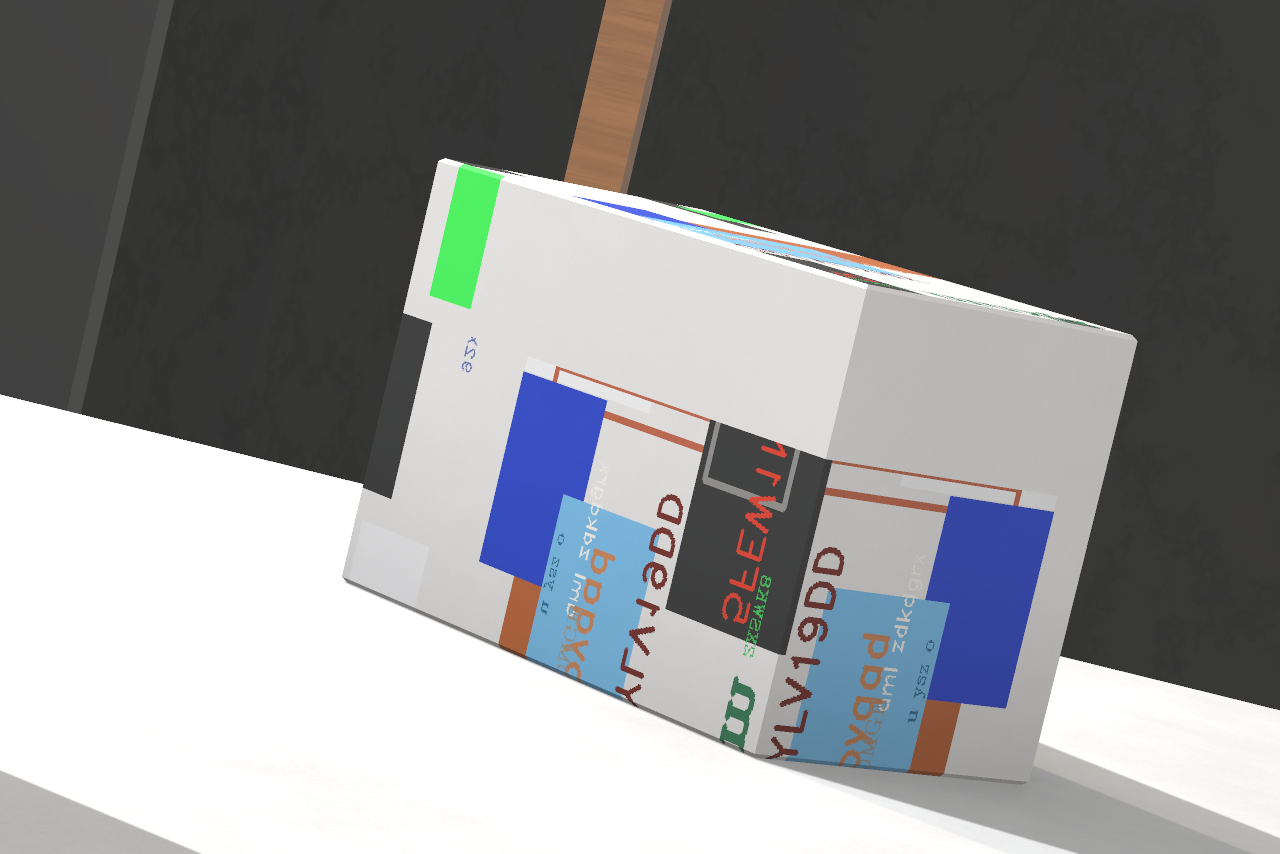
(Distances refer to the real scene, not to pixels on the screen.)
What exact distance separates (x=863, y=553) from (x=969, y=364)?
0.118 ft

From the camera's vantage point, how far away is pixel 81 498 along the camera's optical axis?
884mm

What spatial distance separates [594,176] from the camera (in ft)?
10.094

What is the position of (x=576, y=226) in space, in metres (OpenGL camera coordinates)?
(-0.011, 0.035, -0.816)

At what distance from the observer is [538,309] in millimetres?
821

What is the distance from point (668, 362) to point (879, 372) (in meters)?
0.045

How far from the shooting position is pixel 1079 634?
4215 mm

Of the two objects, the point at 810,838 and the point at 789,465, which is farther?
the point at 789,465

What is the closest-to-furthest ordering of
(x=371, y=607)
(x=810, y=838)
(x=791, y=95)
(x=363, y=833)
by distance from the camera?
(x=363, y=833), (x=810, y=838), (x=371, y=607), (x=791, y=95)

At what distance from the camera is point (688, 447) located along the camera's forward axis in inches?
30.93

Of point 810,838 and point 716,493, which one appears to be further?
point 716,493

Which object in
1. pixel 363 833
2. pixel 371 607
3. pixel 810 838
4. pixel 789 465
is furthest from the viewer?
pixel 371 607

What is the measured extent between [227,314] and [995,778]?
15.031 feet

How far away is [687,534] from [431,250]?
9.3 centimetres

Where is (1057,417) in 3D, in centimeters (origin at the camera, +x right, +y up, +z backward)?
(7.0, 0.2, -78.9)

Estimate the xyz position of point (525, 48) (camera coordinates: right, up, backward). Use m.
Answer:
(-0.121, 0.400, -4.969)

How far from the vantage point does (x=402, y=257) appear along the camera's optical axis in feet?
16.715

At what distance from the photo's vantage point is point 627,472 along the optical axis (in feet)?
2.615

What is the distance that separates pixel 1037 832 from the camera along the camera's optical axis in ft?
2.484

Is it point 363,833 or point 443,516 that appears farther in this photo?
point 443,516

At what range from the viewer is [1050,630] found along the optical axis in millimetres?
799

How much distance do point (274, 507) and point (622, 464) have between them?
0.156m

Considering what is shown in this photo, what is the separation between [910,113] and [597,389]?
369.6 cm
